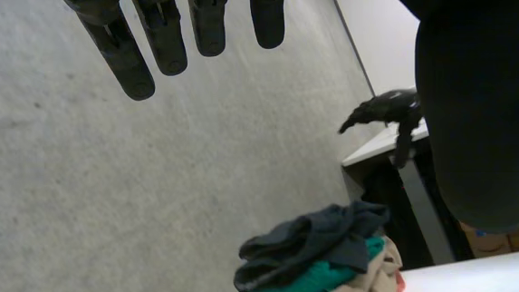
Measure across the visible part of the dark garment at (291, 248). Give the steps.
True span: about 22.9 cm
Endpoints: (241, 258), (373, 234)
Span in the image = sqrt((373 - 241)^2 + (258 - 234)^2) = 134 px
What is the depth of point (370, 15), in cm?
238.0
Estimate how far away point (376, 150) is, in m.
1.696
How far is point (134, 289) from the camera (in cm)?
71.2
